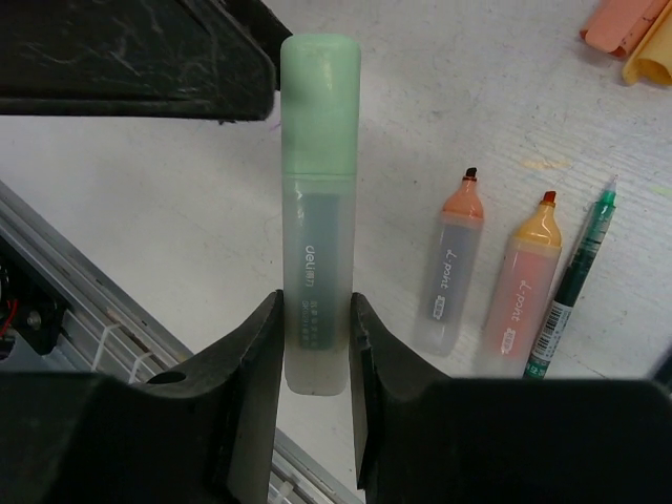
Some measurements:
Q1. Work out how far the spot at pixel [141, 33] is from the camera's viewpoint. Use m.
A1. 0.08

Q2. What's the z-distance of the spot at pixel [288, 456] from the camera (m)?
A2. 0.29

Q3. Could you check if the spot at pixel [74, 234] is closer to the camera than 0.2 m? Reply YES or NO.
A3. NO

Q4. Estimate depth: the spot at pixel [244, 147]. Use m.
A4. 0.29

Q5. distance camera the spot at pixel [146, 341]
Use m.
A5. 0.36

